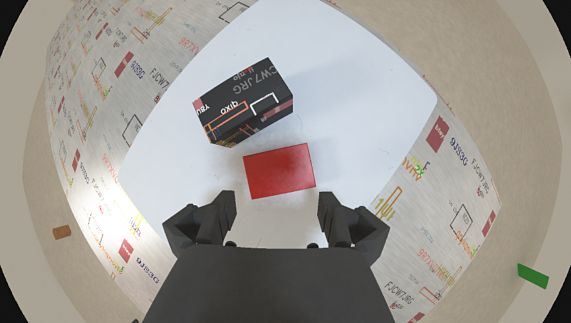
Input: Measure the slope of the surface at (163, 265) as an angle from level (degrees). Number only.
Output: 0
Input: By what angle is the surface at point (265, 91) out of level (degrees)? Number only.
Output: 0
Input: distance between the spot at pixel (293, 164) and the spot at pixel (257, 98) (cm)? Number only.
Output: 7
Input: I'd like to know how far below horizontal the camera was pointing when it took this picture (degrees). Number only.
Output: 88
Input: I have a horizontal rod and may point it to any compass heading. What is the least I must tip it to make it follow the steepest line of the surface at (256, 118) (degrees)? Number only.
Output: 89
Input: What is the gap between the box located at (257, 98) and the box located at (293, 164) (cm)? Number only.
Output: 2
